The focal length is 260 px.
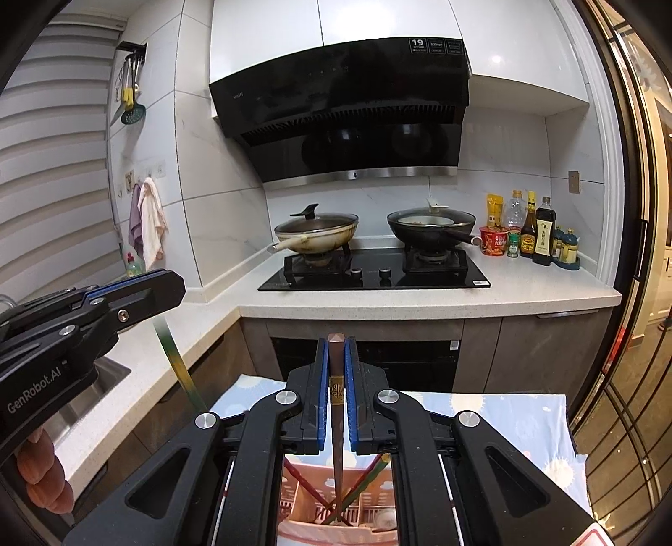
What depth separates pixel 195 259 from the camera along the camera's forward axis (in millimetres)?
762

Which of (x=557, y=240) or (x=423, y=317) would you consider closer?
(x=423, y=317)

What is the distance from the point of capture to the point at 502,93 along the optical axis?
620 millimetres

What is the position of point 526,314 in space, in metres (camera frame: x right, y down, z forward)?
(0.535, 0.092, 0.594)

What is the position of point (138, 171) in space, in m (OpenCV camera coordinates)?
(-0.724, -0.403, 0.680)

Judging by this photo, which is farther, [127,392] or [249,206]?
[249,206]

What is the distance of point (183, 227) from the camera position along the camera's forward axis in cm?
72.3

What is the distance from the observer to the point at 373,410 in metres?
0.076

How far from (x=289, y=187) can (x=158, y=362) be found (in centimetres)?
95.9

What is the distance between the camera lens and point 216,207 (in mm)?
861

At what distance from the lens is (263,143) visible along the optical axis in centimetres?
95.2

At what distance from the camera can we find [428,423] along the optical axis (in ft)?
0.213

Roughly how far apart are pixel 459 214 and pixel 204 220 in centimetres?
88.7

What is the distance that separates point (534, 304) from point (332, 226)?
691 mm

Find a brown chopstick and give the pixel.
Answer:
(336, 441)

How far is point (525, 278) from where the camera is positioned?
707 mm

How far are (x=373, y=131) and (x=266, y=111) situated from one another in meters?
0.408

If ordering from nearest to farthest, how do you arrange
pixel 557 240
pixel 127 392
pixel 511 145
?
pixel 127 392 → pixel 557 240 → pixel 511 145
